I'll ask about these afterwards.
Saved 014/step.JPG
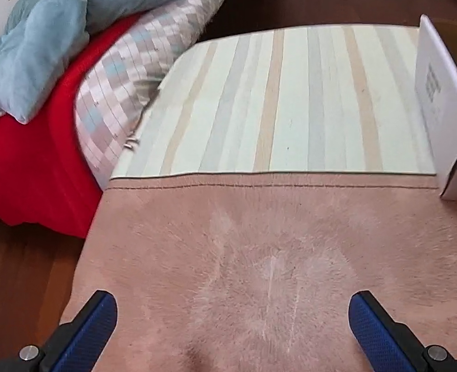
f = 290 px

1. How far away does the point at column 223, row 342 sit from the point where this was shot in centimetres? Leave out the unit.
15.2
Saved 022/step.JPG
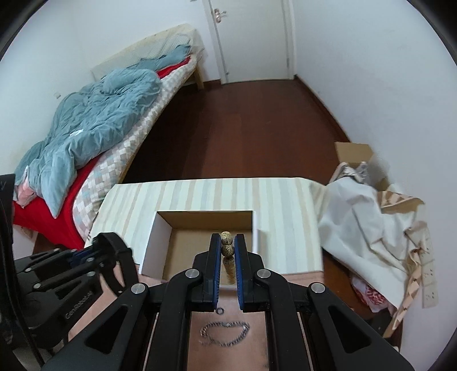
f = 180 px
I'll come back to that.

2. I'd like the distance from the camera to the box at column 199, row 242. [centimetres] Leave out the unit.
33.0
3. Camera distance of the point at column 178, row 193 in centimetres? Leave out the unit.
41.3
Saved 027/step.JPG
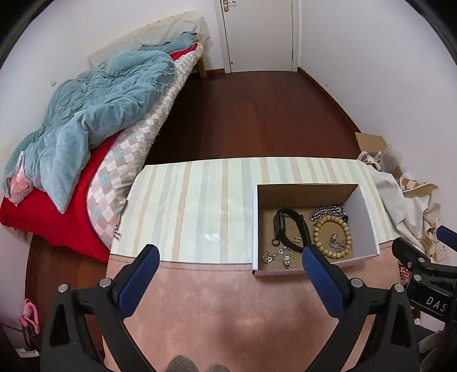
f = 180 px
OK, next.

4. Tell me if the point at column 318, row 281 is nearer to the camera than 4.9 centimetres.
no
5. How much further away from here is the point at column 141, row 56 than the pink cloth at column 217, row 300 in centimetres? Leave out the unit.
52.9
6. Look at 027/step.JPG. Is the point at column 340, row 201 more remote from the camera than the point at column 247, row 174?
no
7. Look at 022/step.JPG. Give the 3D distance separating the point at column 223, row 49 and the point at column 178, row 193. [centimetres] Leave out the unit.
206.5
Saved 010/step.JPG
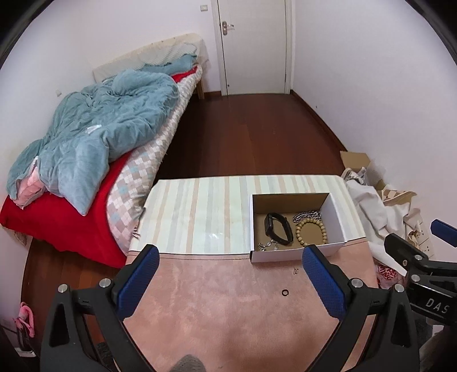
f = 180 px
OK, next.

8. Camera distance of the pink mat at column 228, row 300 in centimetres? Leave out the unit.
28.6
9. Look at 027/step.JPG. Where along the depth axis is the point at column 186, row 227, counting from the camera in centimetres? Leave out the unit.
30.3
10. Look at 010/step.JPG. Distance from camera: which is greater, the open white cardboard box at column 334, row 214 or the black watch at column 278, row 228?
black watch
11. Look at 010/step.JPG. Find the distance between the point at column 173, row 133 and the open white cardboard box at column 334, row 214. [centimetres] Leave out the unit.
76.3
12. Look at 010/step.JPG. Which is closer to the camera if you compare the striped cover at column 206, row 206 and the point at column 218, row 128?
striped cover at column 206, row 206
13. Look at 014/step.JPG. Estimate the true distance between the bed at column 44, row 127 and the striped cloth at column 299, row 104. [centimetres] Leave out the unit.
33.4
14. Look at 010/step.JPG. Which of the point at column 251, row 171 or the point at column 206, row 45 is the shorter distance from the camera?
point at column 251, row 171
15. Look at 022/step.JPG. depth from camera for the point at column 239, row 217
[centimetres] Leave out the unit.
29.3
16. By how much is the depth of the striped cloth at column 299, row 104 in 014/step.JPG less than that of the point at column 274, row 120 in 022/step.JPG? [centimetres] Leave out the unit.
105.2
